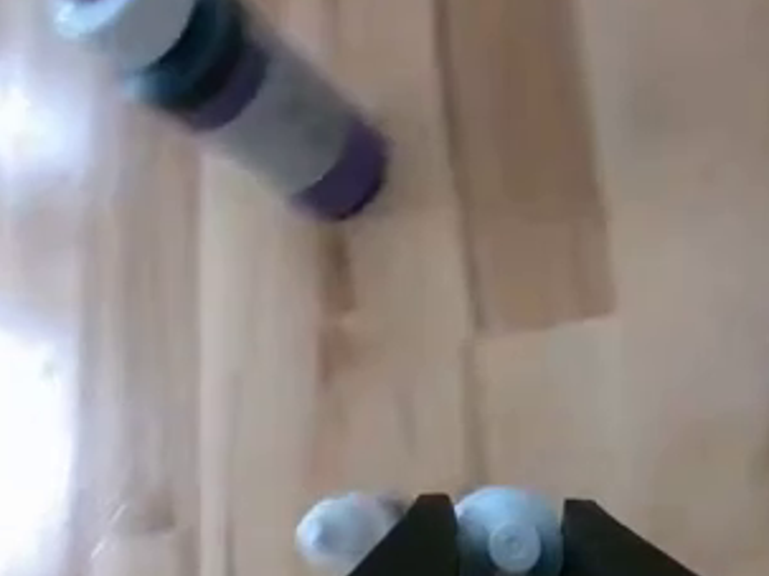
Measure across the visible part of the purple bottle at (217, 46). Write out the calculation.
Real size ~ 2.9 cm
Edge pixels: (165, 108), (247, 11)
Apparent size = sqrt((247 - 165)**2 + (108 - 11)**2) = 127 px
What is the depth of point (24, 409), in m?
0.290
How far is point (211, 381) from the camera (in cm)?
25.8
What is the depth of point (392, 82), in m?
0.251
